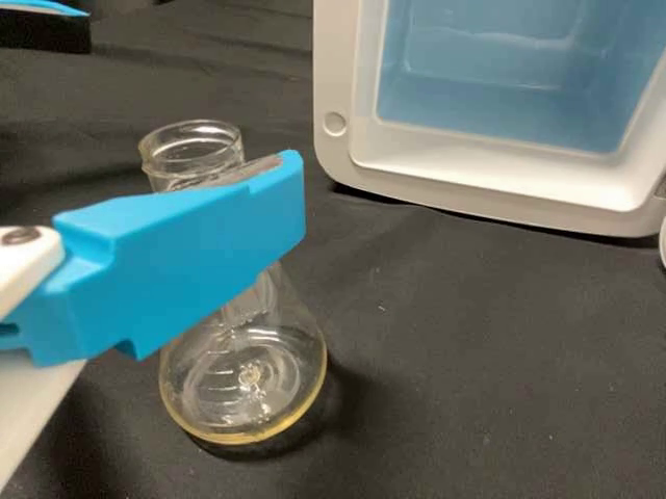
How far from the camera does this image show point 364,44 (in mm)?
320

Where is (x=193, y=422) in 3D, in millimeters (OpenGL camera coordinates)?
(-64, -81, -215)

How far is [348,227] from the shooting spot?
1.145ft

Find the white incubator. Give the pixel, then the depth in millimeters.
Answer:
[342, 103], 331 millimeters

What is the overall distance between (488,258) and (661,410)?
0.130 metres

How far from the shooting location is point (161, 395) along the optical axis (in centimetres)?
22.4

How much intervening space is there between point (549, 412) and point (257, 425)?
0.488ft

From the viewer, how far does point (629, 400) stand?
24.1 centimetres

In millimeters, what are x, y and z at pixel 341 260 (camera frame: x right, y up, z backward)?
(9, -7, -321)

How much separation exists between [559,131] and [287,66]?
348 millimetres

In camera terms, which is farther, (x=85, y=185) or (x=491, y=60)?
(x=491, y=60)

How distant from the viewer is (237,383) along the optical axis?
221 millimetres

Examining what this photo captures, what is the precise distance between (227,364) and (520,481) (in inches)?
5.75

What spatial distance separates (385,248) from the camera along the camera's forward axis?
0.330m

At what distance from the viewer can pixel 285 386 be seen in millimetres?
225

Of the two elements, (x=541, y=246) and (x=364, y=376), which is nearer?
(x=364, y=376)

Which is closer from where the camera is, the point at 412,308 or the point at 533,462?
the point at 533,462

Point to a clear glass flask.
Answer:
[244,364]

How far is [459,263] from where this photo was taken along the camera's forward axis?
32.0 cm
